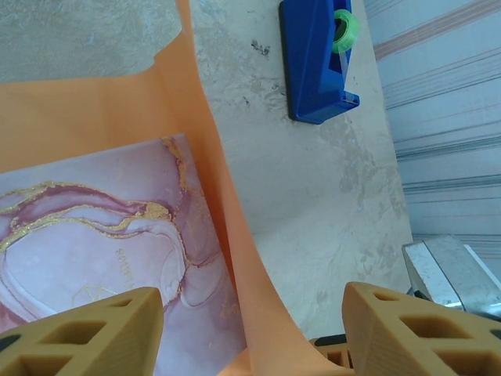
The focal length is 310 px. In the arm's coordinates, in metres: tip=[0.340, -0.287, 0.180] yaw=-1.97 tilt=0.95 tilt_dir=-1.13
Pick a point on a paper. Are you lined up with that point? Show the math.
Paper: at (55, 121)
Where the gripper would land if lowered vertically: (129, 275)
Error right in the picture ≈ -0.033 m
Error up in the picture ≈ 0.097 m
Picture right, in the arm's axes = (cos(yaw), sin(yaw)) = (cos(-1.97), sin(-1.97)) = (-0.389, -0.921)
Picture up, in the arm's axes = (-sin(yaw), cos(yaw)) = (0.921, -0.389)
Move = error right × picture right + error up × picture up = -0.033 × (-0.389, -0.921) + 0.097 × (0.921, -0.389) = (0.102, -0.007) m
New position = tip + move = (0.340, -0.287) + (0.102, -0.007) = (0.442, -0.294) m
Length of the move = √(0.102² + (-0.007)²) = 0.102 m
Lined up (within 0.02 m)? 0.102 ≥ 0.02, so no
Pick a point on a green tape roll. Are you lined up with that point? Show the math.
Green tape roll: at (348, 27)
Where the gripper would land if lowered vertically: (129, 275)
Error right in the picture ≈ 0.218 m
Error up in the picture ≈ 0.259 m
Picture right, in the arm's axes = (cos(yaw), sin(yaw)) = (cos(-1.97), sin(-1.97)) = (-0.389, -0.921)
Picture up, in the arm's axes = (-sin(yaw), cos(yaw)) = (0.921, -0.389)
Move = error right × picture right + error up × picture up = 0.218 × (-0.389, -0.921) + 0.259 × (0.921, -0.389) = (0.154, -0.302) m
New position = tip + move = (0.340, -0.287) + (0.154, -0.302) = (0.494, -0.589) m
Length of the move = √(0.154² + (-0.302)²) = 0.339 m
Lined up (within 0.02 m)? 0.339 ≥ 0.02, so no
